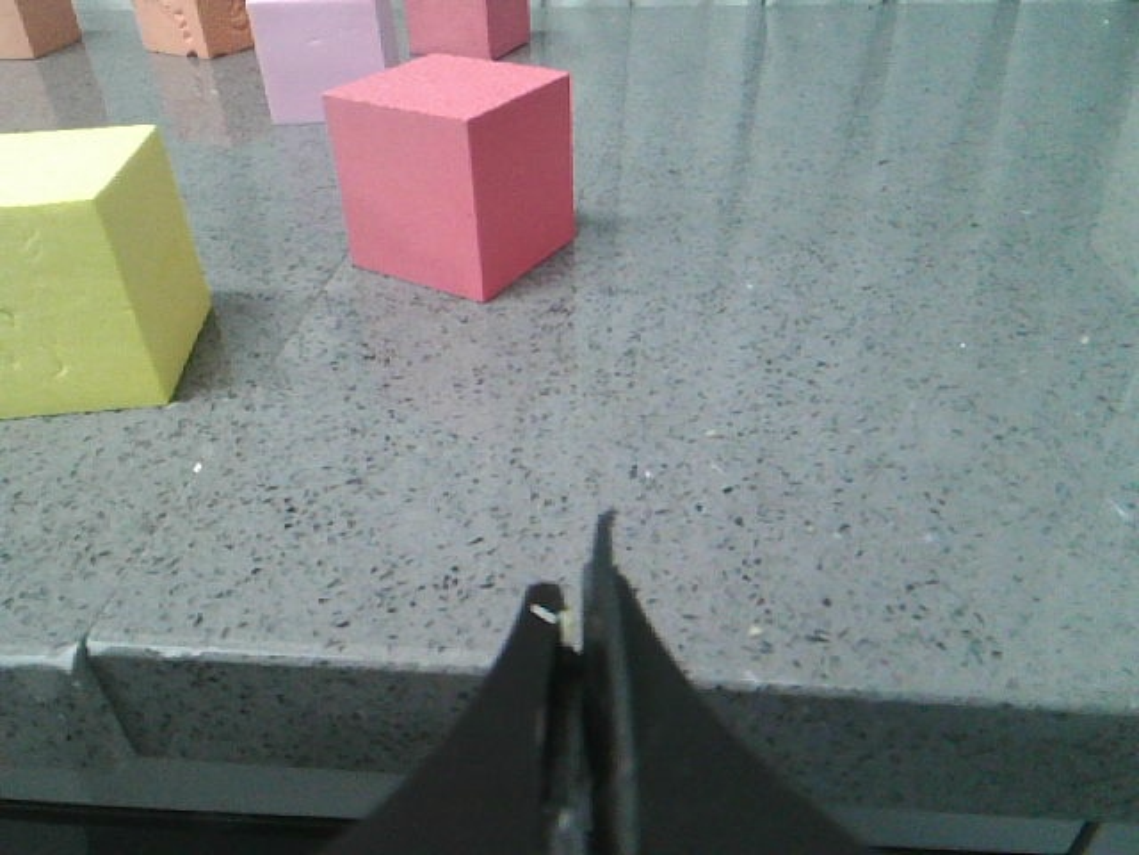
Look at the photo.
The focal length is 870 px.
**A speaker who always confuses left and right asks for 'the left one' of the yellow cube at (104, 294) and the red cube at (452, 146) in this picture. Which do they actually want, the yellow cube at (104, 294) or the red cube at (452, 146)?**
the red cube

**Seen from the camera, in which direction would pushing the yellow cube at (104, 294) sideways never bring it nearer to the red cube at (452, 146): right or left?**
left

